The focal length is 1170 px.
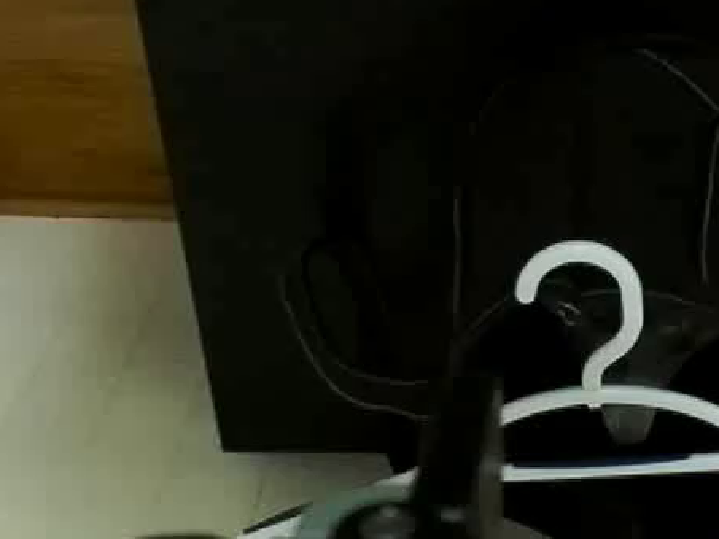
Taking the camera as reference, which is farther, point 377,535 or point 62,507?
point 62,507

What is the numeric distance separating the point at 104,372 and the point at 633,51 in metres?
0.683

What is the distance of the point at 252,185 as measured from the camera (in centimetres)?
90.3

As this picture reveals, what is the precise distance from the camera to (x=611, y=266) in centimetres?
52.4

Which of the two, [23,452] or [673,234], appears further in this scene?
[23,452]

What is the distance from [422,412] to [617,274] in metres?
0.164

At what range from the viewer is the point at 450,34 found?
0.803 meters

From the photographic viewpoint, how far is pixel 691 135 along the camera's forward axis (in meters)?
0.767

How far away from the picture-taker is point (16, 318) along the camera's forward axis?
4.301ft

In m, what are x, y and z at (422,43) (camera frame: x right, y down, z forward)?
(0.045, -0.155, 0.812)

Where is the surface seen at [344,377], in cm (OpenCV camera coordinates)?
(-0.7, 6.1, 67.0)

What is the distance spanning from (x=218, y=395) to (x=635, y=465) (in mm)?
512

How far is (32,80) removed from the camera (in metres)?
1.403

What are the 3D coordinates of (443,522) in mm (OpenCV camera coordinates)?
(9, 26, 119)

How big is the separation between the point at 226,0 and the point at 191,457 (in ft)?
1.485

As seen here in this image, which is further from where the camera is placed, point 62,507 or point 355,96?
point 62,507

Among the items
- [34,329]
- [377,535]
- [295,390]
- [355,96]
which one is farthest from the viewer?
[34,329]

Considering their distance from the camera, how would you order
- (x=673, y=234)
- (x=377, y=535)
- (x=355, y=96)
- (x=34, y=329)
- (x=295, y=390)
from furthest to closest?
(x=34, y=329), (x=295, y=390), (x=355, y=96), (x=673, y=234), (x=377, y=535)

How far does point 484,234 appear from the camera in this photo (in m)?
0.654

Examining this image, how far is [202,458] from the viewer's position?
110.1 centimetres

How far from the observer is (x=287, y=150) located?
880 mm

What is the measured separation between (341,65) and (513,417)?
1.120ft

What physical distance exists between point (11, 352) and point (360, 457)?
402 millimetres
